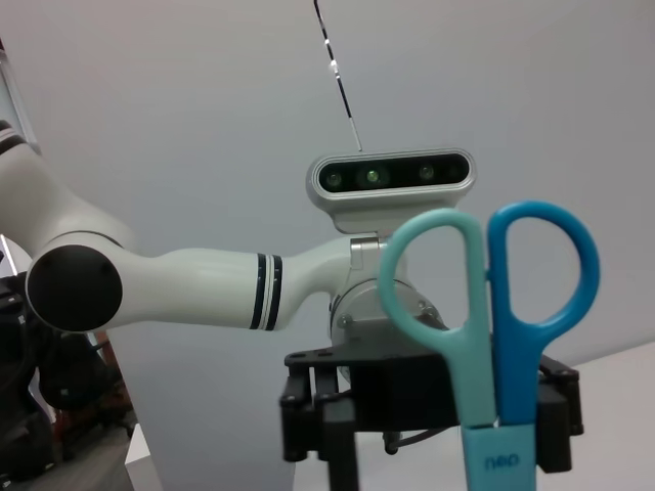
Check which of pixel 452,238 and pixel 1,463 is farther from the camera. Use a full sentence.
Between pixel 452,238 and pixel 1,463, the one lying at greater depth is pixel 1,463.
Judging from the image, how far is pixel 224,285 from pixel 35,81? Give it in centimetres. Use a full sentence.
The distance of pixel 224,285 from pixel 35,81 is about 48.5 cm.
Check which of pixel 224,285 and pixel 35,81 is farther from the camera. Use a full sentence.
Depth comparison of pixel 224,285 and pixel 35,81: the farther is pixel 35,81.
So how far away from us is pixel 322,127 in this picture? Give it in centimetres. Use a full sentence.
Pixel 322,127 has a depth from the camera of 78.5 cm.
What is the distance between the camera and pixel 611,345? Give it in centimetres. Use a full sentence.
Pixel 611,345 is at a depth of 81.7 cm.
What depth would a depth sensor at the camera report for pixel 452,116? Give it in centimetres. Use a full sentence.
The depth of pixel 452,116 is 78.1 cm.
